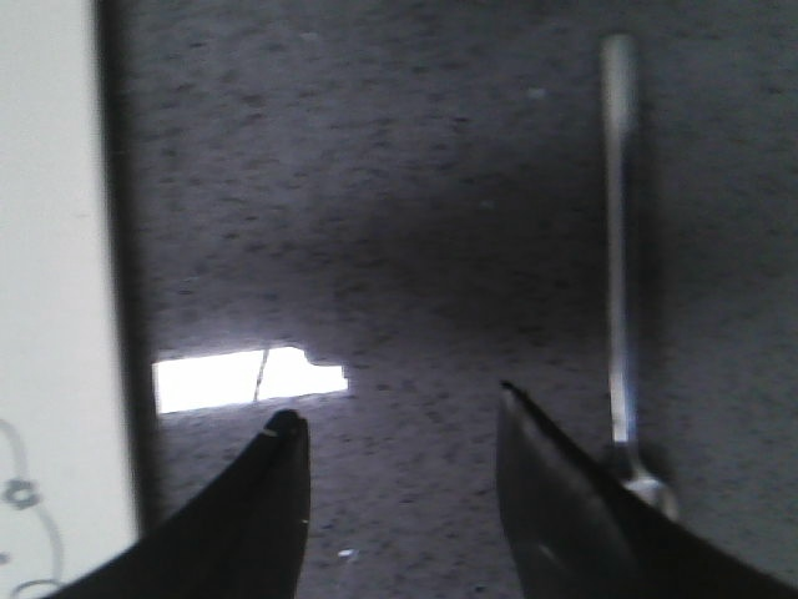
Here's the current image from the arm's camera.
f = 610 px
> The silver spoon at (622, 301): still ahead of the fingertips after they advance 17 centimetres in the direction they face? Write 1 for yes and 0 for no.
0
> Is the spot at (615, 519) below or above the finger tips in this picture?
The spot at (615, 519) appears below the finger tips in the picture.
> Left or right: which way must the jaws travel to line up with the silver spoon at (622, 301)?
Right, as far as I can tell.
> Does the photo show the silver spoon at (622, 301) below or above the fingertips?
The silver spoon at (622, 301) appears above the fingertips in the photo.
